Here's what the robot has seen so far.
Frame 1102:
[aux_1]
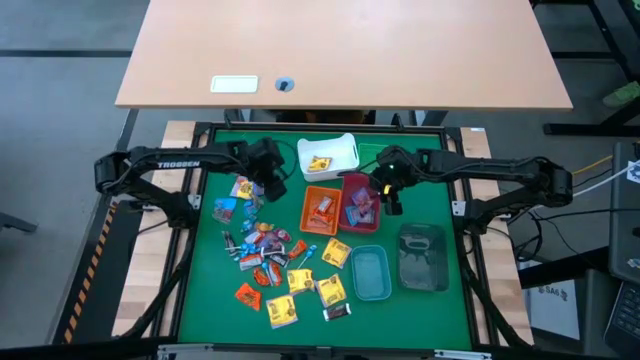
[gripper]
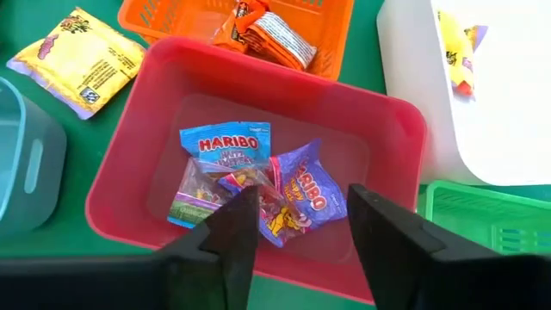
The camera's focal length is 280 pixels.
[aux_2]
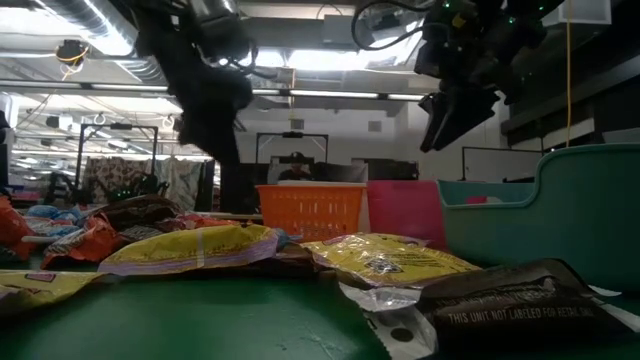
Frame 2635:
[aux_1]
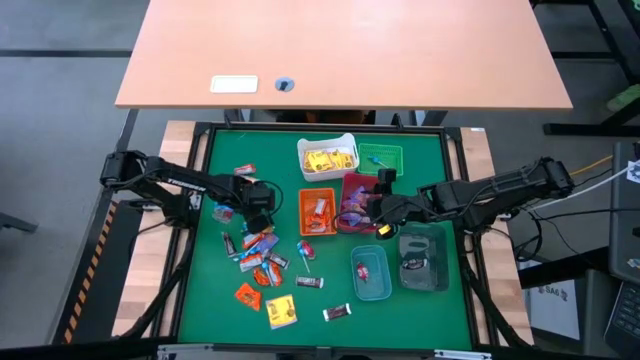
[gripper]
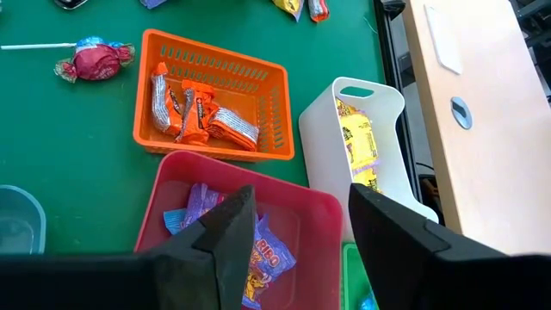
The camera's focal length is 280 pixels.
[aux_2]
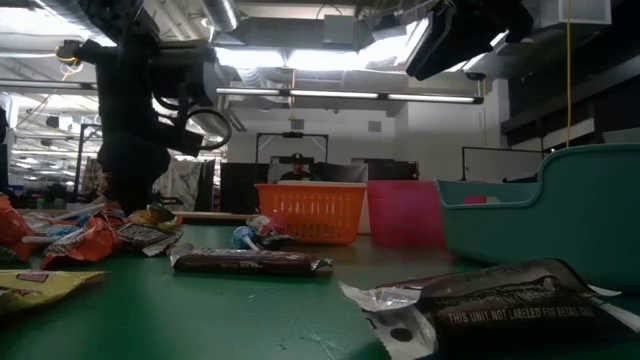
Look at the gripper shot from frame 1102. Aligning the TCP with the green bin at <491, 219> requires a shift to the right.
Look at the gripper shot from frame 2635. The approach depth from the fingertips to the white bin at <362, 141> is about 24.4 cm.
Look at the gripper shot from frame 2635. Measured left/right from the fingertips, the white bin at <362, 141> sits 10.0 cm to the right.
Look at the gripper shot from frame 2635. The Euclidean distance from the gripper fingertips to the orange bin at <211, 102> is 22.7 cm.
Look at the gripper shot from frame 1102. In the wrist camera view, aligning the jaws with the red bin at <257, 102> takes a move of 2.4 cm to the left and 1.5 cm up.
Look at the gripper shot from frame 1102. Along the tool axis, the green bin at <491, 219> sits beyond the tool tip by 9.9 cm.
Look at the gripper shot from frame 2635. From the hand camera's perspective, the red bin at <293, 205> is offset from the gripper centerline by 11.2 cm down.
